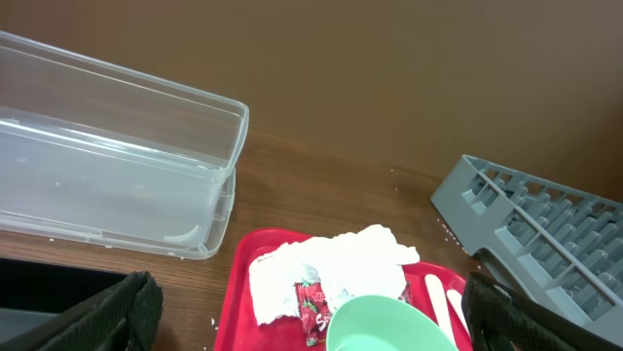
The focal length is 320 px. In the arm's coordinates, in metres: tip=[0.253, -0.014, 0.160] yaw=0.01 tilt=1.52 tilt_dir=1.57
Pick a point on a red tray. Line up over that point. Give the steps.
Red tray: at (284, 336)
Going straight down, the gripper lands: below the picture
Gap right in the picture ~ 0.036 m
Gap up in the picture ~ 0.103 m
Picture right, in the arm's axes = (cos(yaw), sin(yaw)) = (cos(0.01), sin(0.01)) = (1.000, 0.010)
Picture up, in the arm's axes = (-sin(yaw), cos(yaw)) = (-0.010, 1.000)
Move = gap right * picture right + gap up * picture up = 0.036 * (1.000, 0.010) + 0.103 * (-0.010, 1.000) = (0.035, 0.103) m
Target = tip + move = (0.253, -0.014) + (0.035, 0.103) = (0.288, 0.089) m
Length of the move = sqrt(0.035**2 + 0.103**2) = 0.109 m
Lined up before the move (within 0.02 m)? 0.109 >= 0.02, so no
